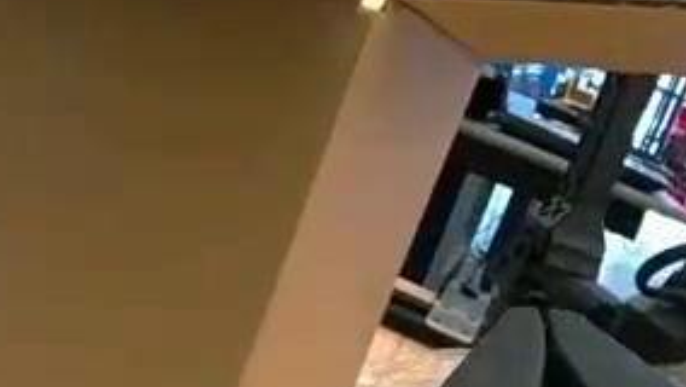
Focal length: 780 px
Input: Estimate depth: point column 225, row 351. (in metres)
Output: 0.256 metres.
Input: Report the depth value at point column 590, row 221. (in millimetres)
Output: 700 millimetres.
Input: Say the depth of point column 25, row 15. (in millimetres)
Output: 253 millimetres.
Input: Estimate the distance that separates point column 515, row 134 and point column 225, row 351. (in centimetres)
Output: 100.9 centimetres.
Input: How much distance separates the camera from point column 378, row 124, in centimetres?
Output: 27.7 centimetres.
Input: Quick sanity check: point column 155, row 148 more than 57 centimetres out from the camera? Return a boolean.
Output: False
